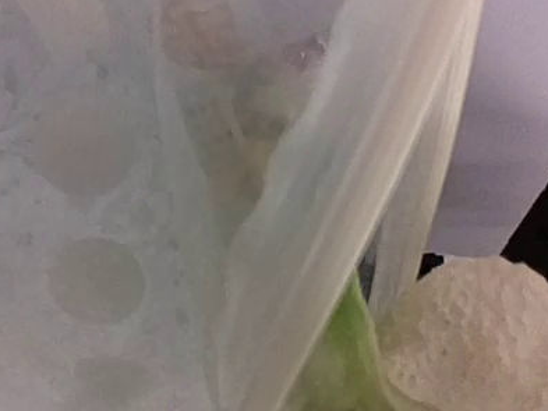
Camera-to-spot at (117, 238) range? [cm] roughly 34.0 centimeters
The spot at (190, 11) is how far from the camera? [cm] roughly 39.5 centimeters
Please estimate how far the spot at (190, 11) lies from the spot at (145, 266). [cm] roughly 22.6 centimeters
depth from camera for the spot at (151, 38)
[cm] roughly 38.4 centimeters
How far back from the lens is the spot at (158, 10)? [cm] roughly 39.0 centimeters
Which has the lower depth value, the spot at (520, 151) or the spot at (152, 185)? the spot at (152, 185)
